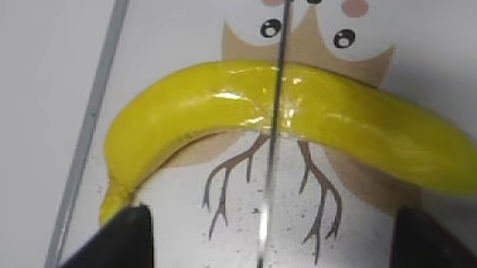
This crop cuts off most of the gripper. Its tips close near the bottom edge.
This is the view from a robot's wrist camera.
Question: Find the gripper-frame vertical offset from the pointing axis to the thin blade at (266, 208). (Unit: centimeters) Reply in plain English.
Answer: For the arm to point straight at the thin blade at (266, 208), its up/down shift in the end effector's frame is 8.6 centimeters down.

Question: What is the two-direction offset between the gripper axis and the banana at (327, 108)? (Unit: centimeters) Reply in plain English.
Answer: The in-plane displacement from the gripper axis to the banana at (327, 108) amounts to 2.6 centimeters right and 3.0 centimeters down.

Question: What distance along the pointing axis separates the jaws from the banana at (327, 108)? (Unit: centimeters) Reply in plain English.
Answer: The axial distance from the jaws to the banana at (327, 108) is 14.9 centimeters.

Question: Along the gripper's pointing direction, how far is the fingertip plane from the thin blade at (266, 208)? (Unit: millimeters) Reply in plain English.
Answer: The forward offset of the thin blade at (266, 208) from the gripper's fingertips along the tool axis is 158 millimeters.

